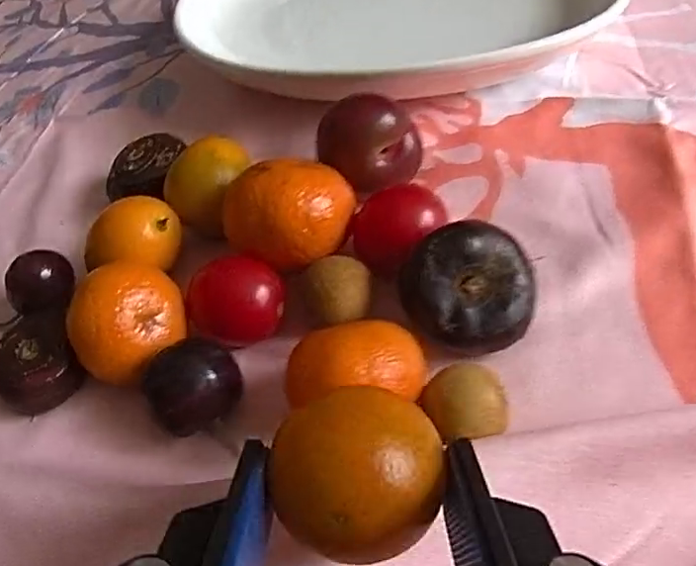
the small brown fruit seen at x=465, y=401 range from camera:
15.1 cm
pixel x=149, y=431 range from camera:
18.2 cm
pixel x=587, y=106 range from camera:
25.0 cm
pixel x=292, y=447 range from camera:
10.9 cm
pixel x=483, y=192 range from camera:
22.7 cm
pixel x=190, y=244 range from camera:
23.1 cm
distance from camera to pixel x=531, y=397:
17.0 cm
pixel x=2, y=406 depth value:
19.9 cm
